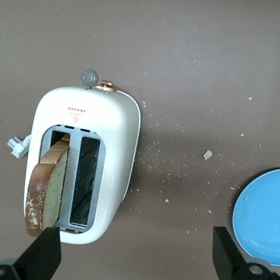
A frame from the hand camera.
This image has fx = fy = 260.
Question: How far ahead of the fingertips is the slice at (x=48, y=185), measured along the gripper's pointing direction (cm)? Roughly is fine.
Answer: 13 centimetres

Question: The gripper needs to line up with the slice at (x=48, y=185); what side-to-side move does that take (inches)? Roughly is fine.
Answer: Left: 4 inches

